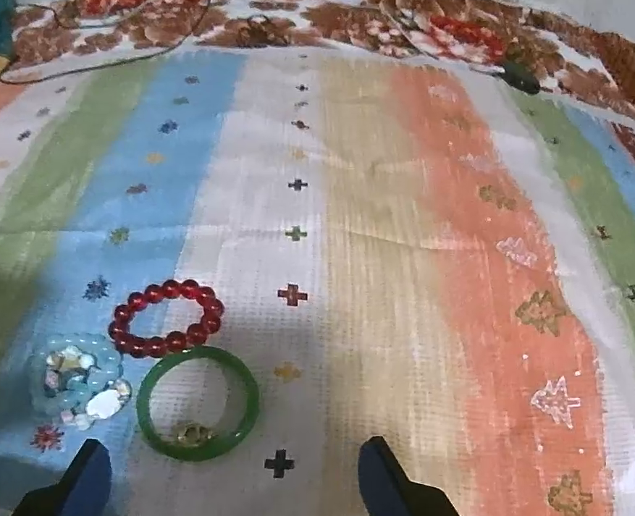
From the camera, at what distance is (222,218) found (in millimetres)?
349

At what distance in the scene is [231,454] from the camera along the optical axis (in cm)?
22.2

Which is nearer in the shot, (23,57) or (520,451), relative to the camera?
(520,451)

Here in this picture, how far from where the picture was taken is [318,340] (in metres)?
0.277

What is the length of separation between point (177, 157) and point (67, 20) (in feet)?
1.996

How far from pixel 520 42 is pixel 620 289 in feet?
1.848

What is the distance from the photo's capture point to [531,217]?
0.394m

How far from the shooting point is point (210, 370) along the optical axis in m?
0.257

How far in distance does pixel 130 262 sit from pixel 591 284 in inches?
15.38

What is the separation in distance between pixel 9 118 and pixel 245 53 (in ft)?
1.141

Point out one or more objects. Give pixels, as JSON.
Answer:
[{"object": "green bangle", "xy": [199, 404]}, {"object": "red bead bracelet", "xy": [168, 318]}]

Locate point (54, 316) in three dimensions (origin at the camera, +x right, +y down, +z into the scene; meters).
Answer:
(-0.185, 0.037, 0.276)

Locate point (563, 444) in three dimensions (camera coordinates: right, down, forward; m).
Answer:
(0.168, 0.111, 0.243)

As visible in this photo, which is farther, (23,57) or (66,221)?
(23,57)

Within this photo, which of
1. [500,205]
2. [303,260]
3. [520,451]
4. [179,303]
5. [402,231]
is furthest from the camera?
[500,205]

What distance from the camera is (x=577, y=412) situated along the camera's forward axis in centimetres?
26.1

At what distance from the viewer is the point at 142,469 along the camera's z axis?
0.211 metres

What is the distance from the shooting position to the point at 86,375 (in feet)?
0.806
